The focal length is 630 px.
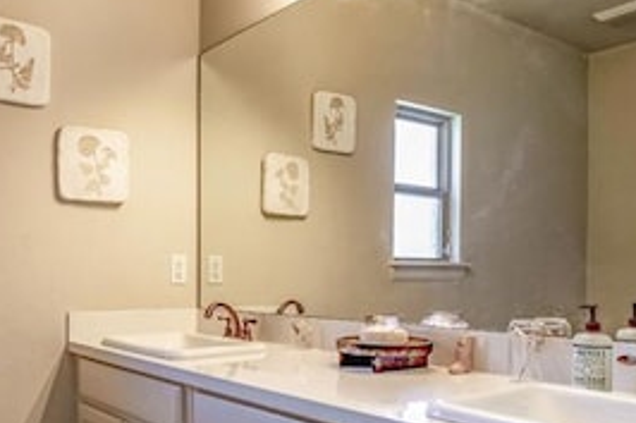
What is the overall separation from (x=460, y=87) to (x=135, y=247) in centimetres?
128

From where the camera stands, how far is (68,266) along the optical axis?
2.18 meters

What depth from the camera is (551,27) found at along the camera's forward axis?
1.63 meters

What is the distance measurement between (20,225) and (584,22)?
5.68 ft

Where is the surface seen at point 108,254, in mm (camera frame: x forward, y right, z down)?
(2289, -794, 166)

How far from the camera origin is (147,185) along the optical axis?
7.96 ft

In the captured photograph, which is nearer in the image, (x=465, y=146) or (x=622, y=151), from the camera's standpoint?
(x=622, y=151)

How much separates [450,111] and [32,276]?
4.75 ft

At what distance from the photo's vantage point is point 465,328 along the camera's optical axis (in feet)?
5.59

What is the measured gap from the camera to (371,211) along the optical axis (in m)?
2.03

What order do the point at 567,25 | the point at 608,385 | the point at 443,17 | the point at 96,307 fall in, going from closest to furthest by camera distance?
the point at 608,385 < the point at 567,25 < the point at 443,17 < the point at 96,307

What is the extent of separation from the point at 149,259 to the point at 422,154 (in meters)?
1.13

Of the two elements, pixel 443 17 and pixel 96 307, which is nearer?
pixel 443 17

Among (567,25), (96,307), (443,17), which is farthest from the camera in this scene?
(96,307)

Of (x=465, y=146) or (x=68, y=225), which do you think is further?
(x=68, y=225)

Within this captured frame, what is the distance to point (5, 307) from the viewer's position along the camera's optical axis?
6.59ft

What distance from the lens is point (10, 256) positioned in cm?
204

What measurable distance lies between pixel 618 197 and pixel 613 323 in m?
0.26

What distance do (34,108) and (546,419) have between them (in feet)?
6.01

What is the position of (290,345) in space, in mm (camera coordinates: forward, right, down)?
(2184, -108, 476)

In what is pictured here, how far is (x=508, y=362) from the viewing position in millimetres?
1596

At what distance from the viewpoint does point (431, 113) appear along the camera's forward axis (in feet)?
6.14

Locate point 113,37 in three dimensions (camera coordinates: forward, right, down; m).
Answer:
(2.40, -0.79, -0.64)
